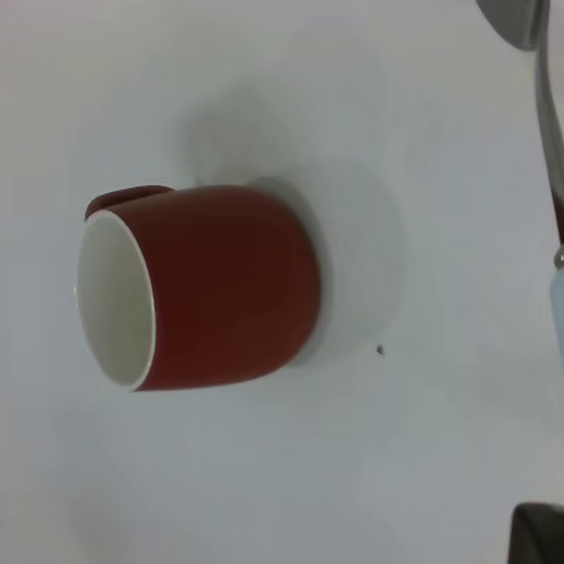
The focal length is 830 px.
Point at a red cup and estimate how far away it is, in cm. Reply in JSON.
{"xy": [198, 288], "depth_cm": 34.1}
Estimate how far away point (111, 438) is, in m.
0.607
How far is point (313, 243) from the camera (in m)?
0.384
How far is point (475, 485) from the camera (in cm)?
32.9
